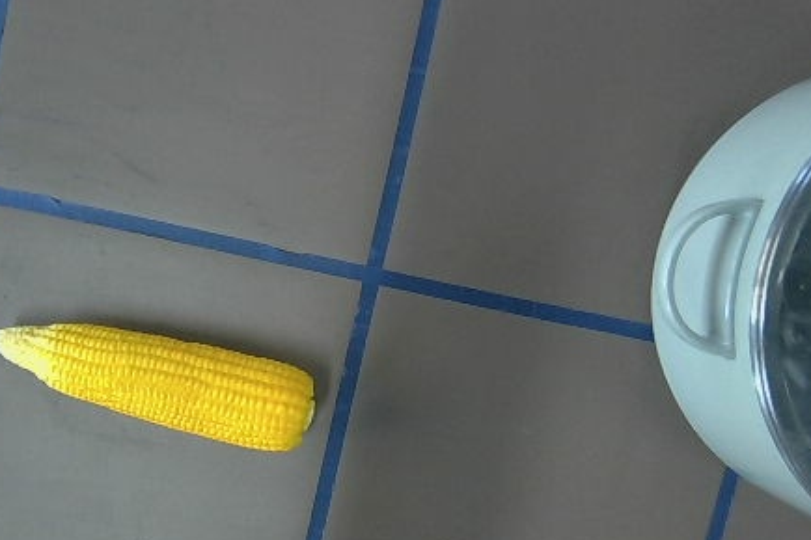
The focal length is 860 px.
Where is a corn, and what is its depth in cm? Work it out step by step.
Pixel: (226, 395)
Opposite edges: (142, 418), (162, 337)
Apparent size = sqrt((162 - 142)^2 + (418 - 337)^2) = 83 px
True size ≈ 4.6 cm
Depth = focal length * true size / apparent size = 860 * 4.6 / 83 = 47.7 cm
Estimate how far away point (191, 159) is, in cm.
50.2
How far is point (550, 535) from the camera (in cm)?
52.7
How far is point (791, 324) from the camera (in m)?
0.484
